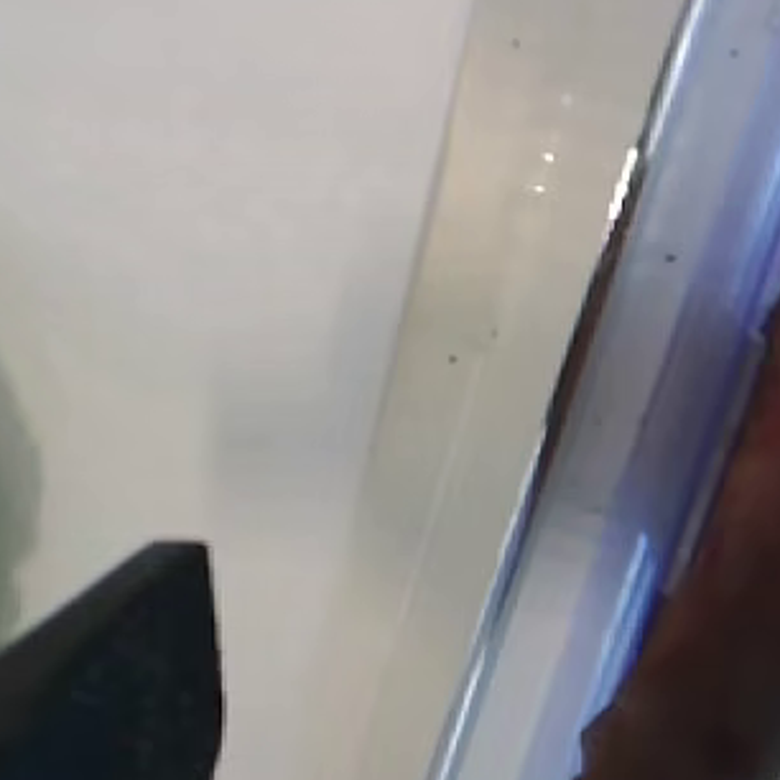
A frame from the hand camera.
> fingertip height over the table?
The drop is 7.7 cm.
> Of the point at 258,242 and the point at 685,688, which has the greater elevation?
It's the point at 685,688.
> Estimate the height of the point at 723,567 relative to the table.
Its height is 8.7 cm.
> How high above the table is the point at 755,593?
Its height is 9.0 cm.
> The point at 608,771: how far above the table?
It's 8.3 cm up.
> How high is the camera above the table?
It's 18.7 cm up.
